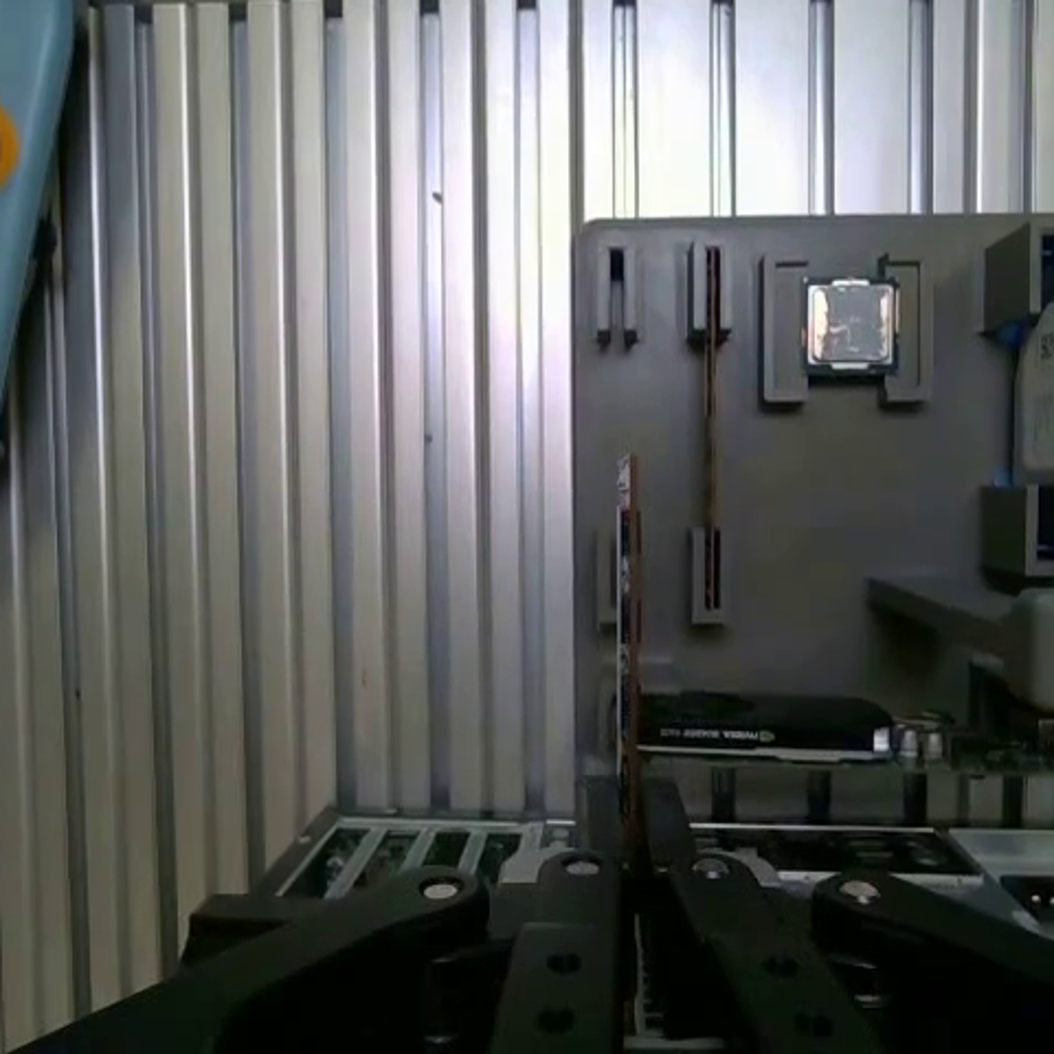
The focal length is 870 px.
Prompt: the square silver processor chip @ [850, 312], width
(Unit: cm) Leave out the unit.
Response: 3.5

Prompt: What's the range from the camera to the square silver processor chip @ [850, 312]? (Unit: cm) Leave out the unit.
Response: 32.7

